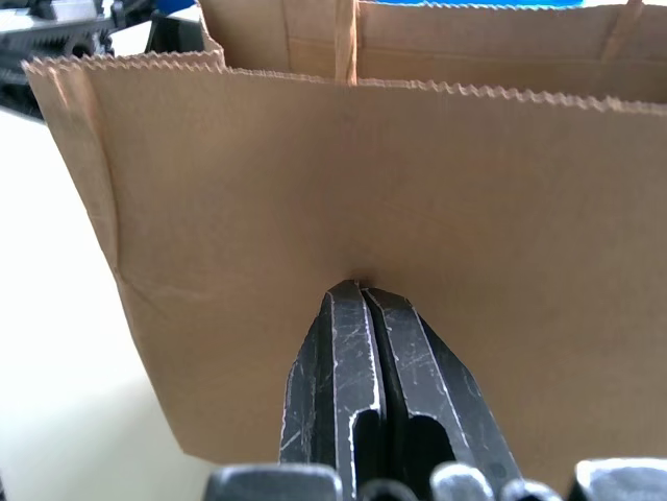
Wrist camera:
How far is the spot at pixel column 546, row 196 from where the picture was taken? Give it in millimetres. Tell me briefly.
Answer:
The camera is 74 millimetres from the spot at pixel column 546, row 196.
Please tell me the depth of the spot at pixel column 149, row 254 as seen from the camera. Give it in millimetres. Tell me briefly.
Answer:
The spot at pixel column 149, row 254 sits about 110 millimetres away.
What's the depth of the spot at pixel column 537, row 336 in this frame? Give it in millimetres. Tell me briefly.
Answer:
Looks like 91 millimetres.
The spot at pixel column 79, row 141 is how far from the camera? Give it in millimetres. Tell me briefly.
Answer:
I'd estimate 93 millimetres.
